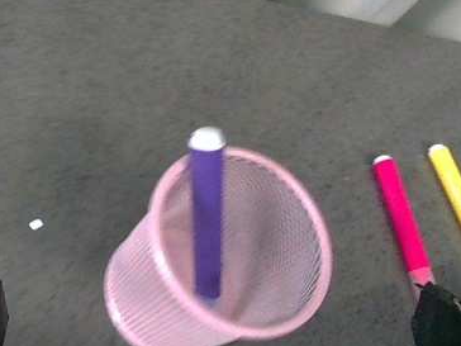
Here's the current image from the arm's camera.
### Could you estimate how far the yellow marker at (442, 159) is from the fingertips of the gripper?
Straight-line range from the fingertips to the yellow marker: 42.0 centimetres.

### How far sideways must you move the gripper to be aligned with the pink pen?
To be in line with the pink pen, the fingertips should slide 17.7 centimetres right.

### Along the approach vector, what's the offset from the TCP to the pink pen?
The approach-axis offset between the TCP and the pink pen is 29.0 centimetres.

